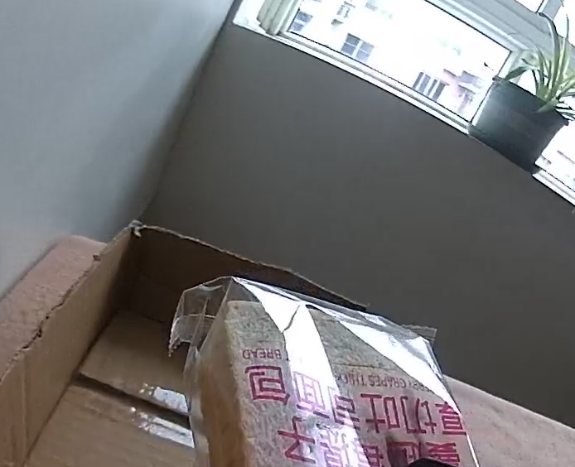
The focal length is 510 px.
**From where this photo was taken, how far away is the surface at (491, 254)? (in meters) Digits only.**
0.832

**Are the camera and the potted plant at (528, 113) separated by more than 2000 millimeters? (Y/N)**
N

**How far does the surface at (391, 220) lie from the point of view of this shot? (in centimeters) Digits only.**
81.6

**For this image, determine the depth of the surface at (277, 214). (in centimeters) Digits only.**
81.7

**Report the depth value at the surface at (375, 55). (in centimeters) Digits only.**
146.5

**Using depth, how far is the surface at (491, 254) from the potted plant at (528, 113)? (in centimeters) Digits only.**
25.4

